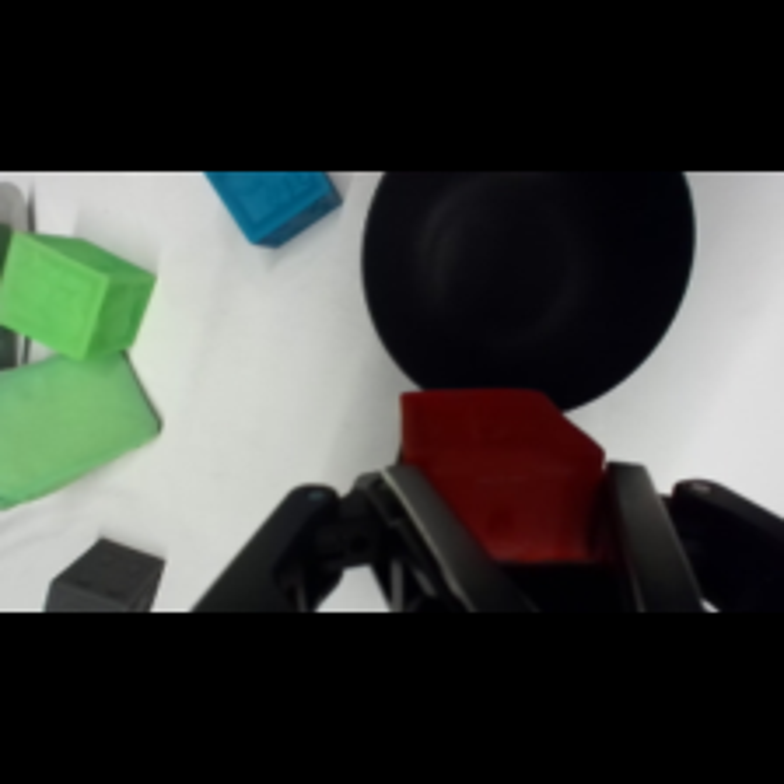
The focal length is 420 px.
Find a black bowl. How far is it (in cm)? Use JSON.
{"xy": [558, 285], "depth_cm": 28.7}
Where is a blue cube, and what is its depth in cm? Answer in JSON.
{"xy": [271, 208], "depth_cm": 23.4}
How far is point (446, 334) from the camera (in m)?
0.29
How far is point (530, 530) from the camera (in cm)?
12.0
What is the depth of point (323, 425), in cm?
31.9
